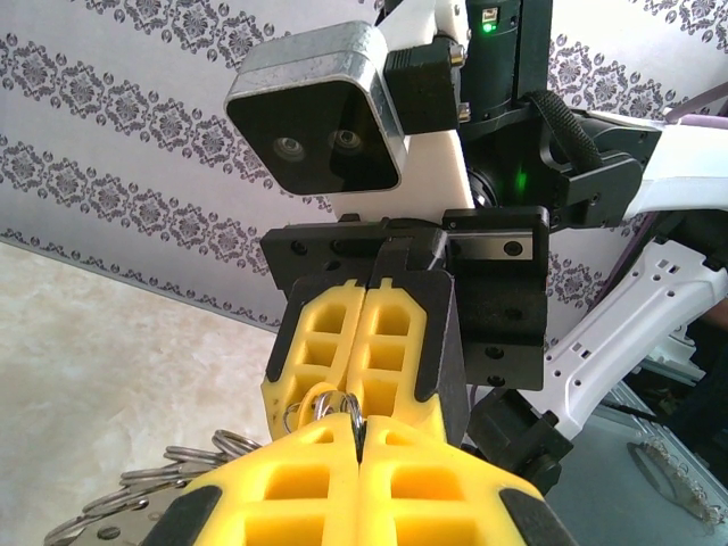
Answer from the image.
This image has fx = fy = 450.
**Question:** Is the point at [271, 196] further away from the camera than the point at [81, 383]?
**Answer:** yes

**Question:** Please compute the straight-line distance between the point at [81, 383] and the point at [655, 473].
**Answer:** 81.6 centimeters

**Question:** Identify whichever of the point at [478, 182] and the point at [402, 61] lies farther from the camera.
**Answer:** the point at [478, 182]

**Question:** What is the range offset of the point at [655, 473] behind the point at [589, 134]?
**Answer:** 48.4 centimeters

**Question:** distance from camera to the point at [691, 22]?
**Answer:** 58.6 centimeters

